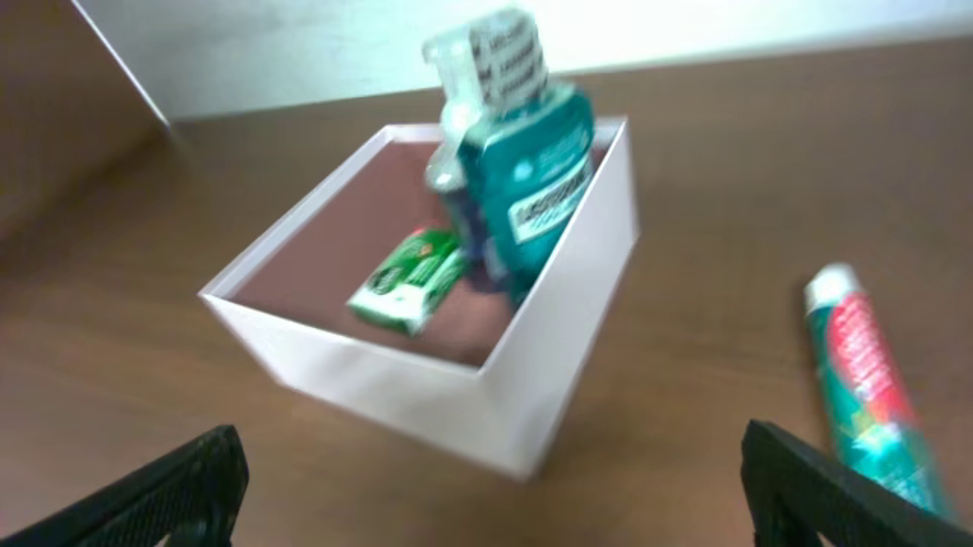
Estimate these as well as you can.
- What's the approach distance from the fingertips to the red-and-green toothpaste tube in cm? Number only.
= 8.3
- Would a move to the left bring the gripper in line with the red-and-green toothpaste tube?
= nope
